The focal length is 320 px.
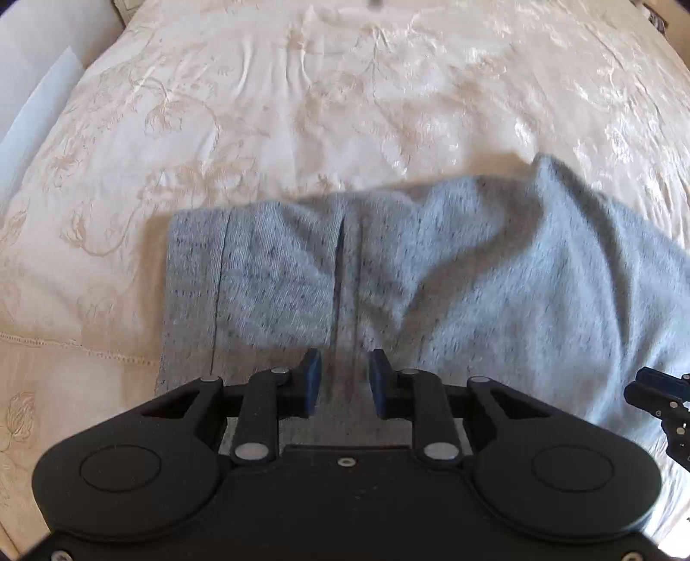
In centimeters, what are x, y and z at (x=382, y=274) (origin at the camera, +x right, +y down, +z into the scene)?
(1.7, -0.4, 17.5)

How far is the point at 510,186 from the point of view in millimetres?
197

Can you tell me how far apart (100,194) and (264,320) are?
0.647ft

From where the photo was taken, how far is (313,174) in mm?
223

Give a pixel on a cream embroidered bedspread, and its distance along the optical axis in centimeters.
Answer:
(258, 108), 23.9 centimeters

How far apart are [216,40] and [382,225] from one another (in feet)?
1.040

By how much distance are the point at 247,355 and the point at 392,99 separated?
0.239 m

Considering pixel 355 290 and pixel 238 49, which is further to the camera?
pixel 238 49

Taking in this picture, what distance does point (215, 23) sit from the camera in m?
0.286

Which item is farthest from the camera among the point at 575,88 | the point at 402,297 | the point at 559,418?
the point at 575,88

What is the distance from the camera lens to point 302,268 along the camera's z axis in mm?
178

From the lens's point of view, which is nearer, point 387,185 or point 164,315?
point 164,315

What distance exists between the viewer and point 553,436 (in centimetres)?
5.6

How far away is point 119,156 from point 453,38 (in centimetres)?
39.5

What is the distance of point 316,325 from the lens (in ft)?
0.558

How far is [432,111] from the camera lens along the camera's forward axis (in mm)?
253

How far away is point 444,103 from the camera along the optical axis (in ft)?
0.847

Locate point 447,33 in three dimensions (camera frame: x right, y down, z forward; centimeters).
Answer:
(12.2, -31.2, 30.2)
